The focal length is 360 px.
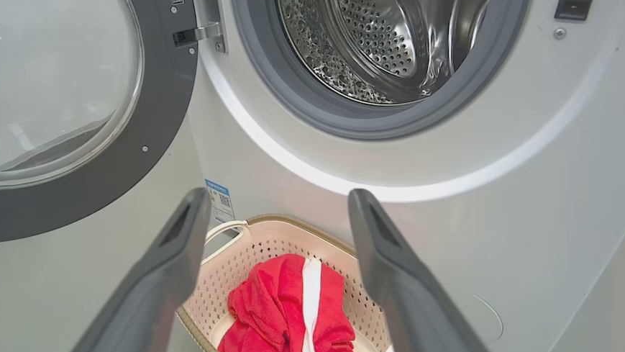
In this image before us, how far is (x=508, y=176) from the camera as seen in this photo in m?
0.360

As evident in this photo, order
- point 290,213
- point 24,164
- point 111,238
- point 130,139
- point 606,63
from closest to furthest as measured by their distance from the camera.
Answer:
point 606,63 < point 24,164 < point 130,139 < point 290,213 < point 111,238

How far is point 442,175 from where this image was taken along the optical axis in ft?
1.366

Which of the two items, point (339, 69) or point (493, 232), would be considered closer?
point (493, 232)

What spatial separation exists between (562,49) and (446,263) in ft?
0.860

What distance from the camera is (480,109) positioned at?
360 mm

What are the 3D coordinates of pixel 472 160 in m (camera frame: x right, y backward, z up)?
(0.163, -0.390, 0.016)

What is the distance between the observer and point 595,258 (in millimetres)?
361

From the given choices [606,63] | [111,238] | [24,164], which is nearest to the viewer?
[606,63]

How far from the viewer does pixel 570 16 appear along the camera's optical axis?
28.6cm

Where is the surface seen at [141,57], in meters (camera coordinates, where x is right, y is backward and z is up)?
(-0.204, -0.396, 0.141)

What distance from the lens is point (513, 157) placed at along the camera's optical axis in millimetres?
359

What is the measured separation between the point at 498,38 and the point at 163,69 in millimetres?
363

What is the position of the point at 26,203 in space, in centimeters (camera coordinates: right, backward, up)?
(-32.6, -36.4, -3.2)

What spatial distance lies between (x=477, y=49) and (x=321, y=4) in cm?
50.0

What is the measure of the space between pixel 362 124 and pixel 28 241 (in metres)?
0.782

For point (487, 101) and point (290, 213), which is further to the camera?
point (290, 213)

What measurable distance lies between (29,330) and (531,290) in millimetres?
744

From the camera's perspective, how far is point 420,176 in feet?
1.420

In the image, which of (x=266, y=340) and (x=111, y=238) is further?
(x=111, y=238)

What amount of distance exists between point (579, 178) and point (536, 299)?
159mm

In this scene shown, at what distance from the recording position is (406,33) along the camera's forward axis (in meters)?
0.722

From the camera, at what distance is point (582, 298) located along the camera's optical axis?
1.281 feet
